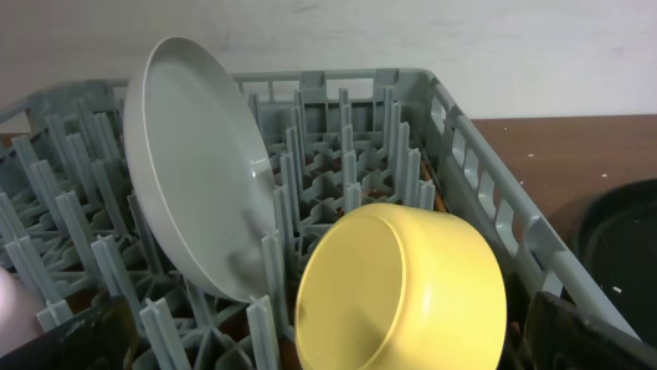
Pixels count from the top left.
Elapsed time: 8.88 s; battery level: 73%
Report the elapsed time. The elapsed time is 8.88 s.
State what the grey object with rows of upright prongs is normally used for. It is normally used to hold washed dishes while they dry.
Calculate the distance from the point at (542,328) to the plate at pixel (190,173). 9.7 inches
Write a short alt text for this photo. Yellow and white dishes in a grey rack
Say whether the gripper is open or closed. The gripper is open.
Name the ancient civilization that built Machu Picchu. Machu Picchu was built by the Inca.
